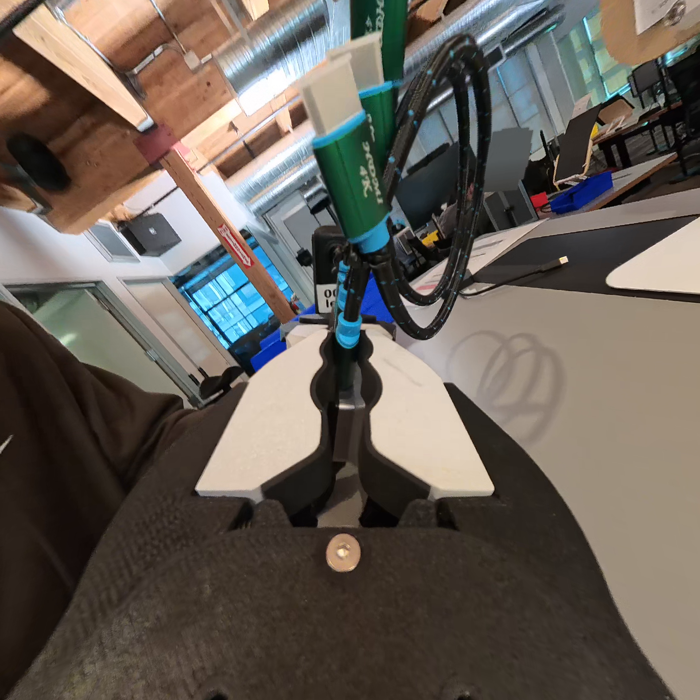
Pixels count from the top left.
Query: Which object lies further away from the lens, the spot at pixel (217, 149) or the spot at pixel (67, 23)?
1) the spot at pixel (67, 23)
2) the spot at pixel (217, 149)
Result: 2
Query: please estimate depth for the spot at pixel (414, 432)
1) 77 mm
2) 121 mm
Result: 1
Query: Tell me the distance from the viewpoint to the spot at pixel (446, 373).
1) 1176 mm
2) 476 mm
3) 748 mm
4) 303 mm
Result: 4
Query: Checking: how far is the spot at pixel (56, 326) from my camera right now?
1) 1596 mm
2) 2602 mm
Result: 2
